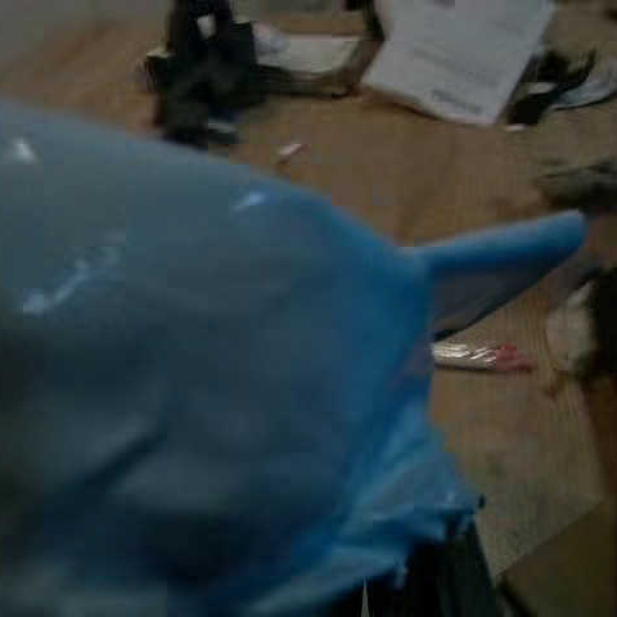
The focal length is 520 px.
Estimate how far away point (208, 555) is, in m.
0.062
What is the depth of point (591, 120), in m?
0.342
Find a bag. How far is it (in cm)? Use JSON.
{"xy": [138, 386], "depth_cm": 5.8}
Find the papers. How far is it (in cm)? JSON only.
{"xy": [464, 58], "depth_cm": 37.7}
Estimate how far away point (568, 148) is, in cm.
32.0
